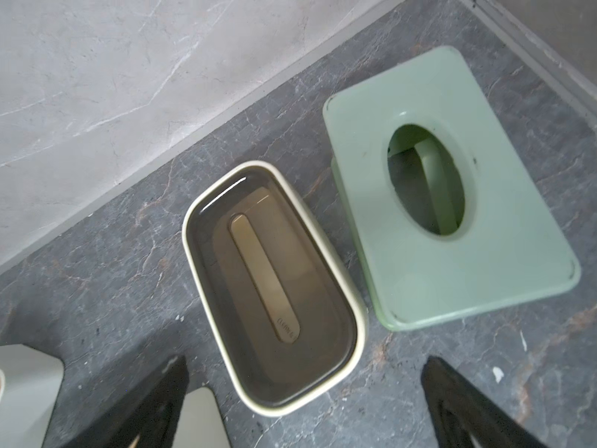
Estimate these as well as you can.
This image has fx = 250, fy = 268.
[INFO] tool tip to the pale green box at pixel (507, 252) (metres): 0.131
